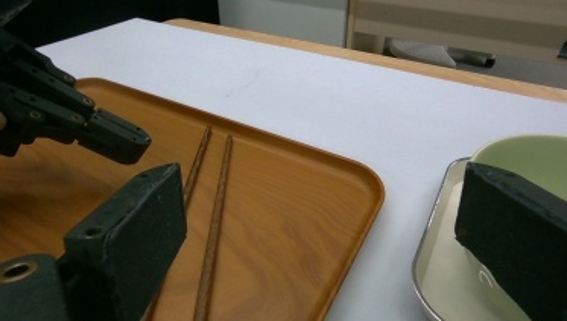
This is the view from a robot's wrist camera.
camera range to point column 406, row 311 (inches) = 6.9
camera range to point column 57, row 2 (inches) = 41.5
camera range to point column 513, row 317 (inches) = 6.4
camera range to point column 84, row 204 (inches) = 9.5
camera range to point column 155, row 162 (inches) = 11.0
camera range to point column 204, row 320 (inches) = 6.8
